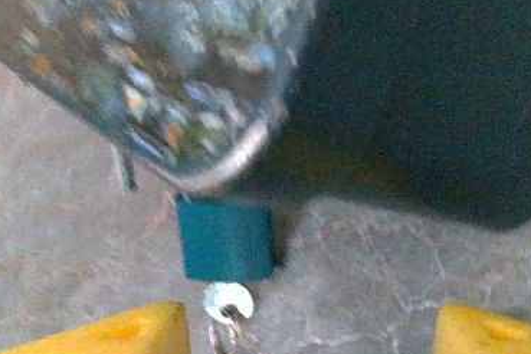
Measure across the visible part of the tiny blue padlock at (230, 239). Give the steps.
Physical span: about 2.5 cm
Edge pixels: (180, 239), (272, 239)
Span in pixels = 272 - 180 = 92 px
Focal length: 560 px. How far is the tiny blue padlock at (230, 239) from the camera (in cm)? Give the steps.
Distance = focal length * physical span / span in pixels = 560 * 2.5 / 92 = 15.2 cm
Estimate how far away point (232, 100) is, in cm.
6.2
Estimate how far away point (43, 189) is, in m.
0.280
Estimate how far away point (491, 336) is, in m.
0.079
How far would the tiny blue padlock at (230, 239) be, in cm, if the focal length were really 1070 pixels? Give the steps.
Distance = focal length * physical span / span in pixels = 1070 * 2.5 / 92 = 29.1 cm
